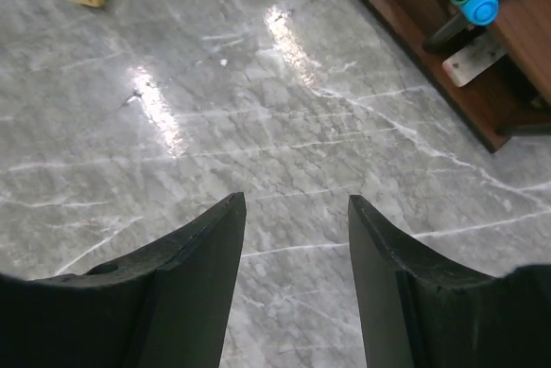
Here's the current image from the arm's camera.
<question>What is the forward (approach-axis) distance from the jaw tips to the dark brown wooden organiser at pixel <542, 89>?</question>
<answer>That'd be 6.2 cm.</answer>
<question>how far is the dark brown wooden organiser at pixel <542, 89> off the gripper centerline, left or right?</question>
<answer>Approximately 12.2 cm right.</answer>
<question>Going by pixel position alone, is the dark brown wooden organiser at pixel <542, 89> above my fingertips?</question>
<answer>Yes.</answer>
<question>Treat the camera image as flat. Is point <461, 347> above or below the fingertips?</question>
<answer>In the camera image, point <461, 347> is below the fingertips.</answer>
